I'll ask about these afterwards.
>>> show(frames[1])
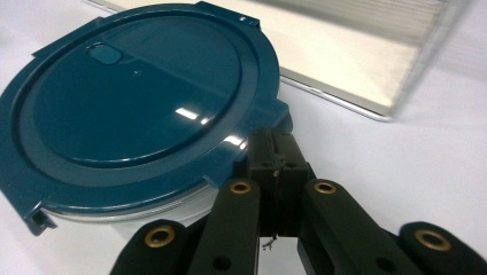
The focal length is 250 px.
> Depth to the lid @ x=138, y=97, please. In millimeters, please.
119 mm
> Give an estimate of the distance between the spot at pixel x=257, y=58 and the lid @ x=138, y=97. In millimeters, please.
64 mm
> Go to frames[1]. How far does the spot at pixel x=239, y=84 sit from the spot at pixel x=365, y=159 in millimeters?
108 mm
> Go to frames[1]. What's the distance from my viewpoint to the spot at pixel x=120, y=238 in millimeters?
151 mm
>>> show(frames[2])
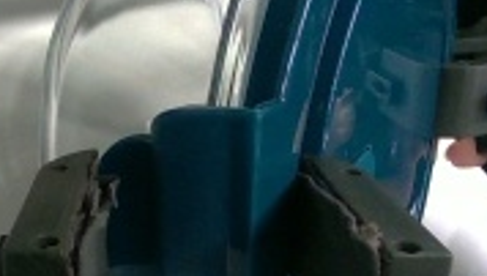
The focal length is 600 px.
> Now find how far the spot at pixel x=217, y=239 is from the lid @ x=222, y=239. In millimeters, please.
1 mm
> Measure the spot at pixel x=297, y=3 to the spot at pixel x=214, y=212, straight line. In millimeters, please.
36 mm
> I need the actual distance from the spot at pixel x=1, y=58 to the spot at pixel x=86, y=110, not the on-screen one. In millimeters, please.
74 mm
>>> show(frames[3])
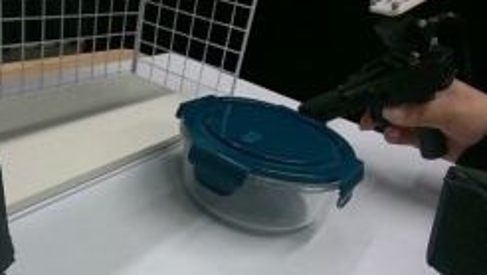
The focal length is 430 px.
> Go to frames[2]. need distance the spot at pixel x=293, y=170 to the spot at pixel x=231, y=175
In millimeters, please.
15 mm
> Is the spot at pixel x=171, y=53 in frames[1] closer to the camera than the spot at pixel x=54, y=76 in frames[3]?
yes
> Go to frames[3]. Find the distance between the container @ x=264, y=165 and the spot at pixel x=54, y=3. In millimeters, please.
403 mm
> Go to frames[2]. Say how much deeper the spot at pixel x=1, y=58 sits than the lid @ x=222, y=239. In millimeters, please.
114 mm
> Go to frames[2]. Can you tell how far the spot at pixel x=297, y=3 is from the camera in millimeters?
100 mm
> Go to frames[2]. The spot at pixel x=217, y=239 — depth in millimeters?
96 mm
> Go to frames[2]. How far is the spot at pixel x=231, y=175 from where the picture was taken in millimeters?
93 mm
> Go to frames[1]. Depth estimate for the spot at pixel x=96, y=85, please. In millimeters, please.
128 mm
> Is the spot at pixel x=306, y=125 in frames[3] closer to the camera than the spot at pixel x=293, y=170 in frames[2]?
no
